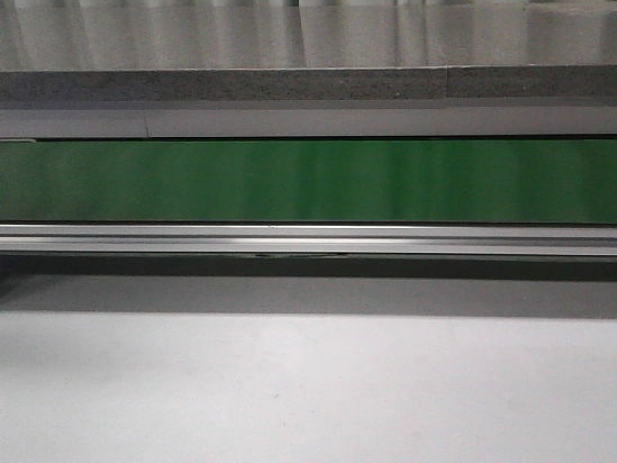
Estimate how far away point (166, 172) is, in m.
0.43
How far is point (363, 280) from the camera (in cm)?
41.5
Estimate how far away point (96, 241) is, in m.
0.37
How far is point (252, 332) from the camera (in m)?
0.36
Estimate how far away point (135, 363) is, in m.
0.34
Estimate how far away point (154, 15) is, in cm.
125.9
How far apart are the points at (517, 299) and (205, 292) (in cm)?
22.5
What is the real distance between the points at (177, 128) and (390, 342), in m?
0.46
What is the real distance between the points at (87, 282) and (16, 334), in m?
0.06
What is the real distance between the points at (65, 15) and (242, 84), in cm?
93.8
